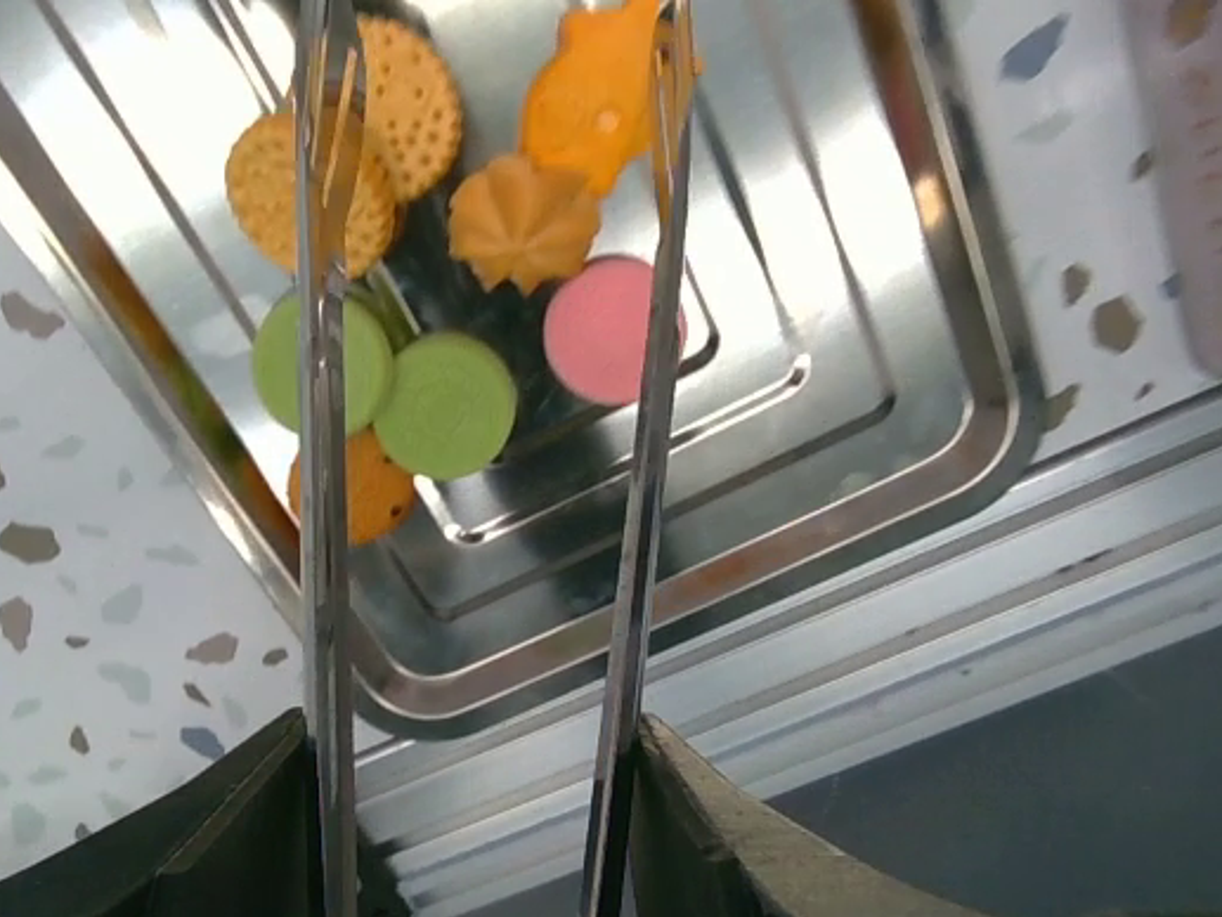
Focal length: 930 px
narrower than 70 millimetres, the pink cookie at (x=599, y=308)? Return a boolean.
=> true
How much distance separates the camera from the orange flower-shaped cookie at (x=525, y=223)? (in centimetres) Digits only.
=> 25.4
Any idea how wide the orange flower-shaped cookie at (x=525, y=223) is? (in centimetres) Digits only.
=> 4.2
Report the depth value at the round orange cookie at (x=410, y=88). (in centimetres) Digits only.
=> 24.9
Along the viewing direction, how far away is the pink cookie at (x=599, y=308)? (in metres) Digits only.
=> 0.280
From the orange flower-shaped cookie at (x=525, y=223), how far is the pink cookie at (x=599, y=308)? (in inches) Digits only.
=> 1.5
